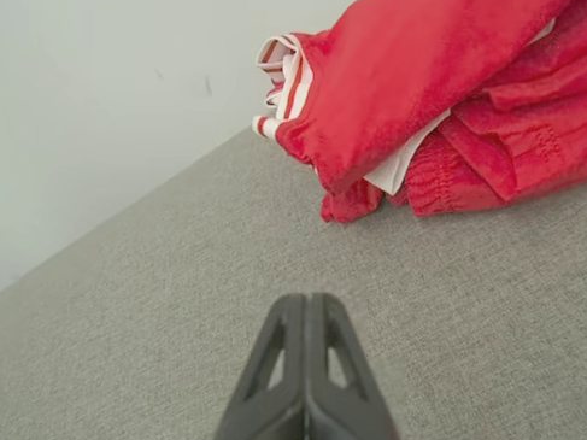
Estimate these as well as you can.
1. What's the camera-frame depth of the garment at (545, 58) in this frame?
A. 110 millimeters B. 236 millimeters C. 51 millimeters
B.
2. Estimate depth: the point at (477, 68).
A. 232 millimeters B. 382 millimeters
A.
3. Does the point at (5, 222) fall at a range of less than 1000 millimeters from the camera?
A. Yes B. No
A.
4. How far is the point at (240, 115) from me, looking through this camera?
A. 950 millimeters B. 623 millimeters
B.
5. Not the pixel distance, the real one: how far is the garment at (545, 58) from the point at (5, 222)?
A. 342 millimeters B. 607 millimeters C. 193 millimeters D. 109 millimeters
B.
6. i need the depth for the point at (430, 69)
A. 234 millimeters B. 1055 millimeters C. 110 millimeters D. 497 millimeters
A.
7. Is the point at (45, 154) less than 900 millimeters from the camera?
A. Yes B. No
A.
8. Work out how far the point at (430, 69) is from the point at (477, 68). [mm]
18 millimeters
